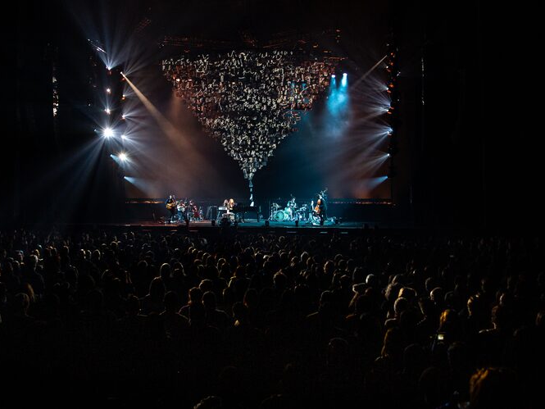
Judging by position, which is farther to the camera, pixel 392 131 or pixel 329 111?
pixel 329 111

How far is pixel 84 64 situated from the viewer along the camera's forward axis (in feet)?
74.6

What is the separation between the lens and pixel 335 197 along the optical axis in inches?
1099

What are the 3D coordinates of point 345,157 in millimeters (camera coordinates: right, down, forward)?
(4086, -2619, 27905)

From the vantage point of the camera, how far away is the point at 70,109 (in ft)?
72.9

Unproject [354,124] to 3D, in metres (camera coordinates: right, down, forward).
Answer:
(4.51, -4.38, 27.42)

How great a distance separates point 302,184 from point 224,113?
6212mm

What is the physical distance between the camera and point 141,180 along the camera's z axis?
29.3m

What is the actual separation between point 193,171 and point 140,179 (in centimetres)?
318

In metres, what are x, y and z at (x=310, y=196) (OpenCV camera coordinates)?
(2.17, -0.47, 28.59)

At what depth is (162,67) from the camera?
86.1 feet

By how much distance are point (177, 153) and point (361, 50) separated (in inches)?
472

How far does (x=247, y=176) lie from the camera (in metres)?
27.4

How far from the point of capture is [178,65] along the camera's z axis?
2560cm

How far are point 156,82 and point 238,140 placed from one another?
614 centimetres

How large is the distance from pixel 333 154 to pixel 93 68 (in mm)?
13440

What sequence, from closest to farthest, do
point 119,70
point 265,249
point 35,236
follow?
point 265,249 < point 35,236 < point 119,70

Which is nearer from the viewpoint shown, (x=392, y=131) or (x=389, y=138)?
(x=392, y=131)

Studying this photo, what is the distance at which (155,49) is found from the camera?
25899 mm

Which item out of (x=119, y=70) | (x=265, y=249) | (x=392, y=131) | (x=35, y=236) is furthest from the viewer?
(x=119, y=70)

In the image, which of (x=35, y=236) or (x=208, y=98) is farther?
(x=208, y=98)

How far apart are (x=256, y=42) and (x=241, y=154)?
19.8 feet

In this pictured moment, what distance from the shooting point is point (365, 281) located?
729 cm
